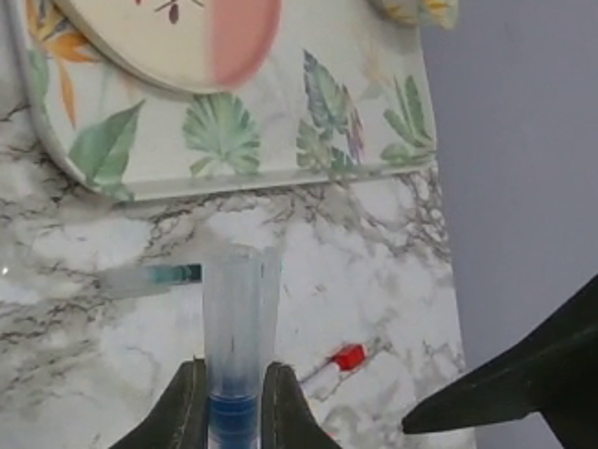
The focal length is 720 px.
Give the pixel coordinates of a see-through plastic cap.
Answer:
(234, 300)

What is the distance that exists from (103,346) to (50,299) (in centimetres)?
3.7

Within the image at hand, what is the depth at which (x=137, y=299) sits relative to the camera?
0.358m

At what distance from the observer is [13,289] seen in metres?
0.301

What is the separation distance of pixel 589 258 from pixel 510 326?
0.335ft

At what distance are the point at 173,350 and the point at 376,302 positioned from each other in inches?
9.22

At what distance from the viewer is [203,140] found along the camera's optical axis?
41.7 cm

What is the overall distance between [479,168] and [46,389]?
0.552 meters

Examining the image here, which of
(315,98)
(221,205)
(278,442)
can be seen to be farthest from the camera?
(315,98)

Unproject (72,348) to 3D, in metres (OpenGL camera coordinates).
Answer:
(-0.103, -0.057, -0.321)

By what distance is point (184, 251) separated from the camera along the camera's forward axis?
397mm

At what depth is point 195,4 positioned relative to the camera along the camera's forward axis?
0.416 m

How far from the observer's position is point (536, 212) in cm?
72.4

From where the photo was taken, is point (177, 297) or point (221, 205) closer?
point (177, 297)

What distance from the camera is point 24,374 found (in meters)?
0.297

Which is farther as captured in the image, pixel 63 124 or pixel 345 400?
pixel 345 400

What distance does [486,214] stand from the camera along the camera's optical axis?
74.9 cm

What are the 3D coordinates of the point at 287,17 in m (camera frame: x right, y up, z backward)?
(-0.008, 0.142, -0.514)
